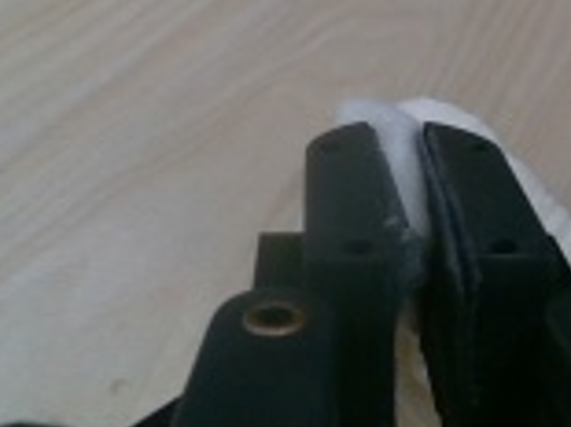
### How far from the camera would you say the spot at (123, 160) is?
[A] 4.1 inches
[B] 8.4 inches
B

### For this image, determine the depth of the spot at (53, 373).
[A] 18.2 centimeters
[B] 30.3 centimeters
A

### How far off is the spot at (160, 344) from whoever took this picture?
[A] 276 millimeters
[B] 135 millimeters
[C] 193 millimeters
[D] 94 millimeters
C

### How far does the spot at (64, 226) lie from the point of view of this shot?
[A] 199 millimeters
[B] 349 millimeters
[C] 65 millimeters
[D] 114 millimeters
A

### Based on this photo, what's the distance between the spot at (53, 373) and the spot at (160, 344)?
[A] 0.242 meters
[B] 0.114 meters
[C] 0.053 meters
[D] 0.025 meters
D

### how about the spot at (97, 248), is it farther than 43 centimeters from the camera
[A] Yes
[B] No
B

